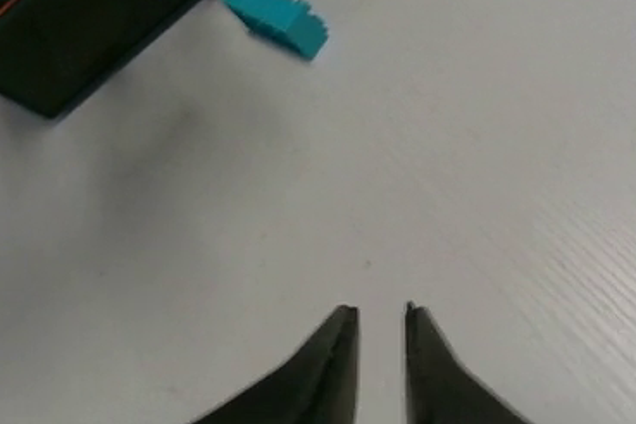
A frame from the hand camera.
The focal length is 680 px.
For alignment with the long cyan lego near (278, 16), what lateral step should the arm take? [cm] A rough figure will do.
left 7
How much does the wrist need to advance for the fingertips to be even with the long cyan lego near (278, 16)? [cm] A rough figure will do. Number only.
27
